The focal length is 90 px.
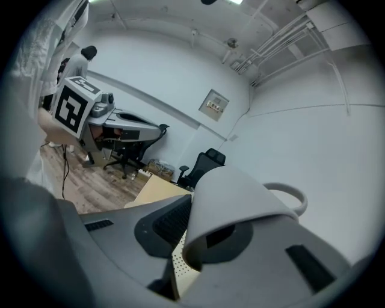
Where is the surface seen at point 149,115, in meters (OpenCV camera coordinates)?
(-0.924, -0.781, 1.729)

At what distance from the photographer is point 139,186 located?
135.4 cm

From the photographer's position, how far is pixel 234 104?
5.687 ft

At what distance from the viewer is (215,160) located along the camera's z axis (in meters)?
1.511

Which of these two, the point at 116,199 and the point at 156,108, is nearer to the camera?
the point at 116,199

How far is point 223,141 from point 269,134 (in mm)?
970

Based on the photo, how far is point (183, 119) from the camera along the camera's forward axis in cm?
181.6

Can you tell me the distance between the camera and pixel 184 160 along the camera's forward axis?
195.1 centimetres

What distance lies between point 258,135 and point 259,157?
0.386 metres

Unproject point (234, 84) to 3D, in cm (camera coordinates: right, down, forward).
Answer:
(92.1, -150.6, 164.3)

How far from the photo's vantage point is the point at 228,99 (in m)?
1.708

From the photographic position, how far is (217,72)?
1.563m

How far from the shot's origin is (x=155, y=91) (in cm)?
156.6

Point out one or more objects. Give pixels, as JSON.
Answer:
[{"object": "cup", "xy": [232, 202]}]

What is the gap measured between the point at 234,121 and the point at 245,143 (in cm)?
64.8

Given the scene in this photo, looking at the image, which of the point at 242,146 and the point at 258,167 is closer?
the point at 258,167

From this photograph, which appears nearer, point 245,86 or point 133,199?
point 133,199

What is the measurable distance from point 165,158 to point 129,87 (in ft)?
5.941
